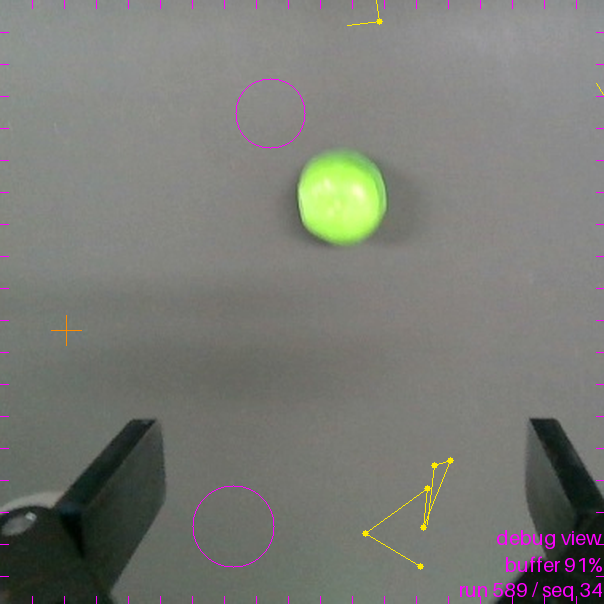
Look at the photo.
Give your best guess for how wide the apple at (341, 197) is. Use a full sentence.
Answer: For the apple at (341, 197), the width is 7.6 centimeters.
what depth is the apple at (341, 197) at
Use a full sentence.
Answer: The estimated depth of the apple at (341, 197) from the camera is 49.7 centimeters.
